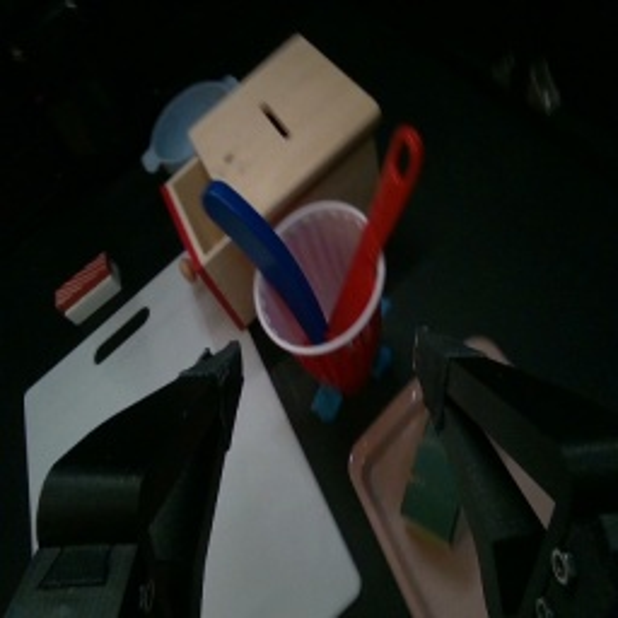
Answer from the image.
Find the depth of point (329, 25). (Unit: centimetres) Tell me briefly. Looks like 54.6 centimetres.
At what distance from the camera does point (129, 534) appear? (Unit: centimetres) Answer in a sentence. Point (129, 534) sits about 6.9 centimetres away.
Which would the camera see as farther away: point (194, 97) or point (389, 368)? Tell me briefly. point (194, 97)
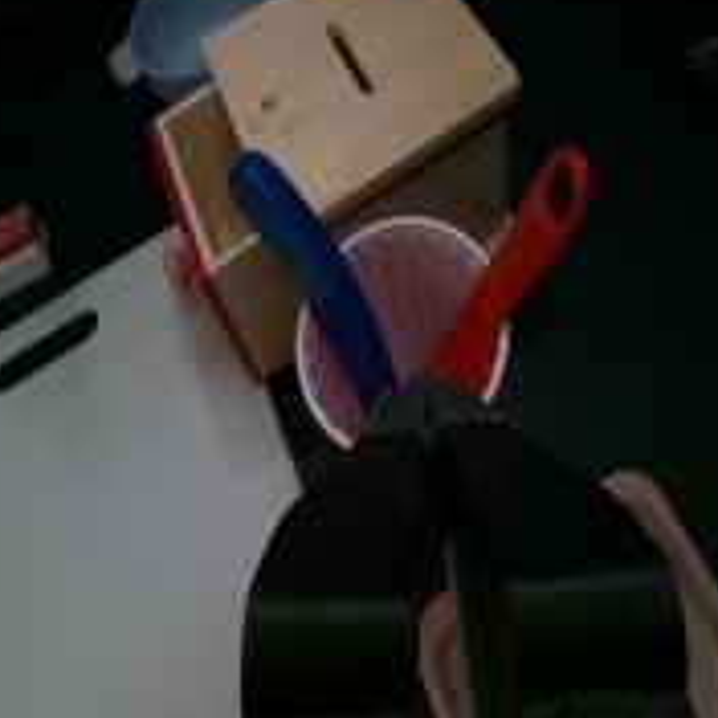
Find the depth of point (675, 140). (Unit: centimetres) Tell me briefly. Looks like 44.6 centimetres.
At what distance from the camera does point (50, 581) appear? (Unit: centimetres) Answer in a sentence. Point (50, 581) sits about 38.7 centimetres away.
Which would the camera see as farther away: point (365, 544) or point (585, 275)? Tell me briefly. point (585, 275)
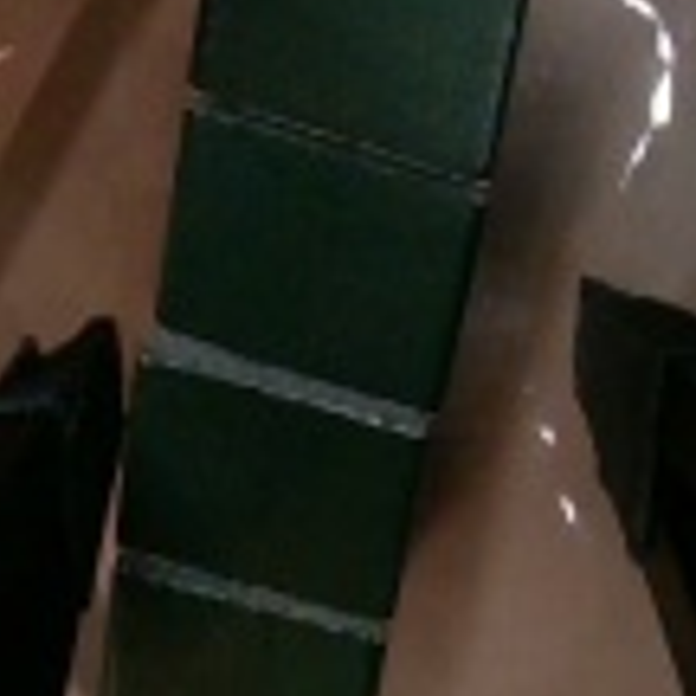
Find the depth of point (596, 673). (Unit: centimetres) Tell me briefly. Looks like 18.2 centimetres.
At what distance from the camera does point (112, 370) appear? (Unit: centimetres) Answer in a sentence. Point (112, 370) sits about 13.9 centimetres away.
